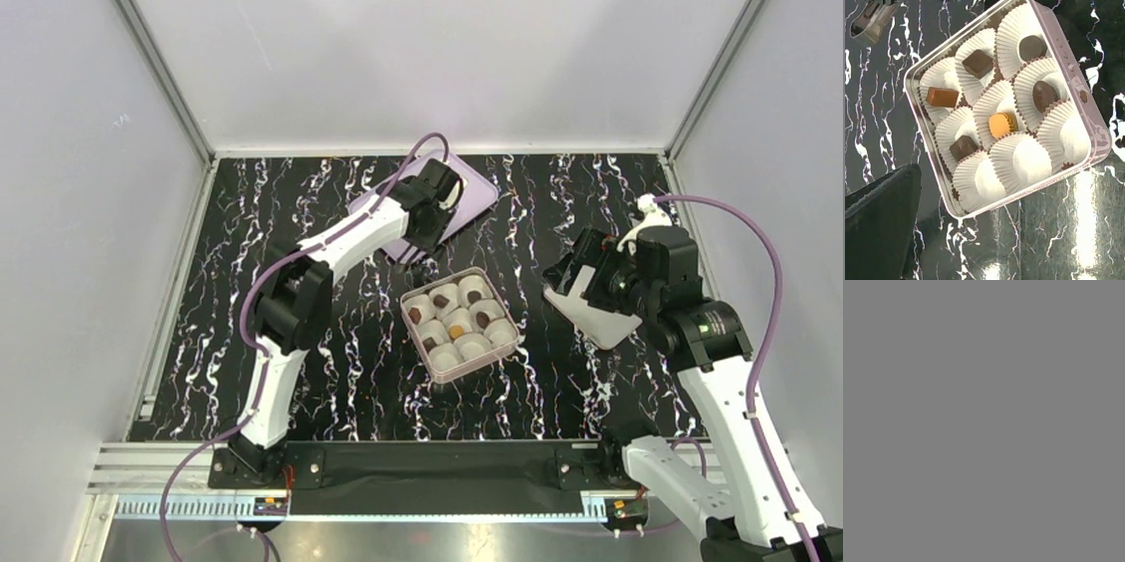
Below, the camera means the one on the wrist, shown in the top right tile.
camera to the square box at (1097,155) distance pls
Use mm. The square box at (1097,155) sits about 354 mm away.
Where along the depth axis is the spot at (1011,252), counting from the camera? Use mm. Around 453 mm.
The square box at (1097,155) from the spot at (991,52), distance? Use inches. approx 7 in
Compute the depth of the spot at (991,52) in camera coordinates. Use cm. Looks like 43 cm.
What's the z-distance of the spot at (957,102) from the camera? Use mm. Close to 473 mm.
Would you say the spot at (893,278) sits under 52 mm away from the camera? No.
